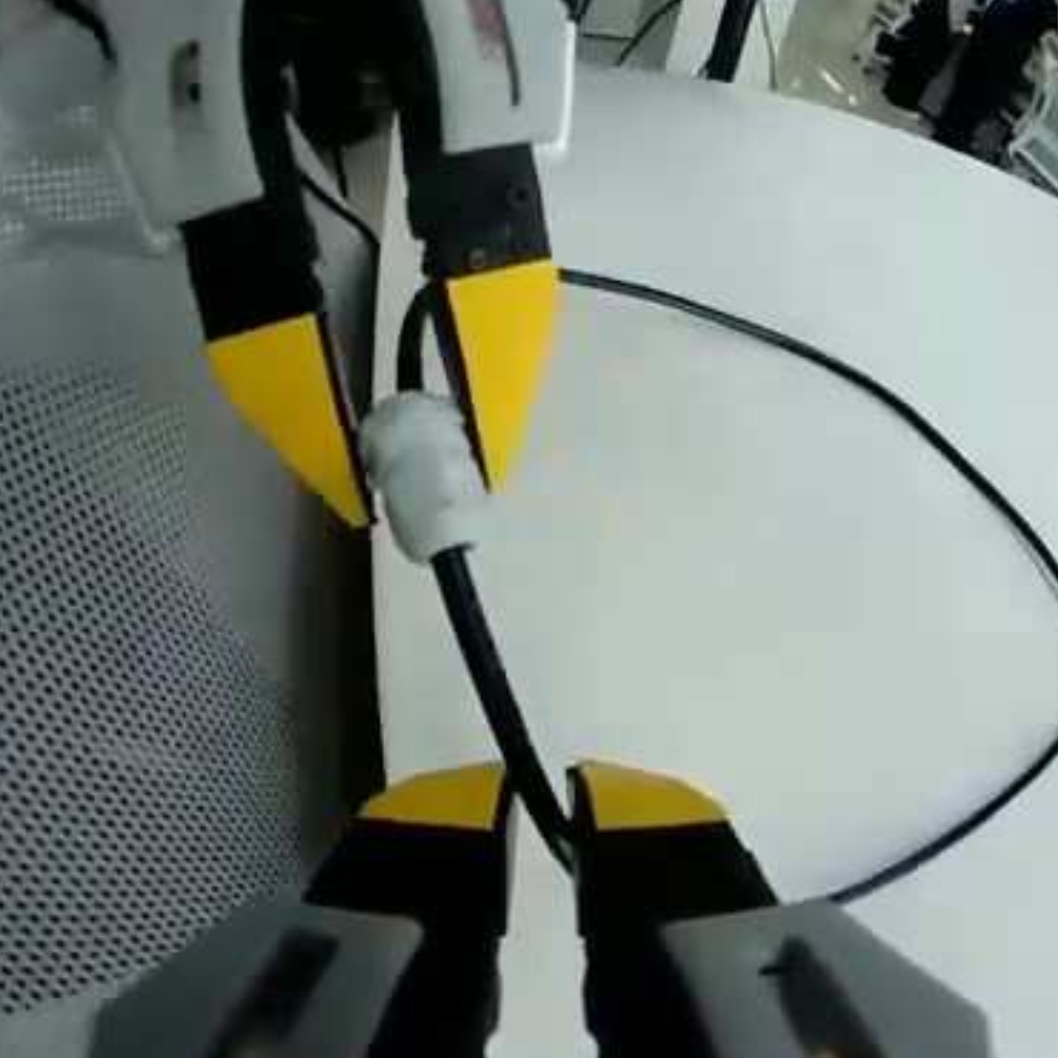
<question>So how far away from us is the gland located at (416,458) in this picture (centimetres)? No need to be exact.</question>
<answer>10</answer>
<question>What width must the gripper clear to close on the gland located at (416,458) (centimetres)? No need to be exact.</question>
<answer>2</answer>
